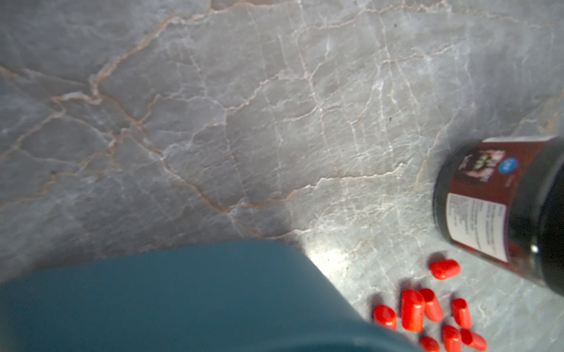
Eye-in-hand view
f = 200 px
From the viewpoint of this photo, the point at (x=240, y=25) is 8 cm away.
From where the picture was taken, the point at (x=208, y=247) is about 9 cm away.
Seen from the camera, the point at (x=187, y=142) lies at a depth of 8 cm.
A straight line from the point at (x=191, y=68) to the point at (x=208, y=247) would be 7 cm long.
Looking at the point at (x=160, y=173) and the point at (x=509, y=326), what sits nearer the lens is the point at (x=160, y=173).
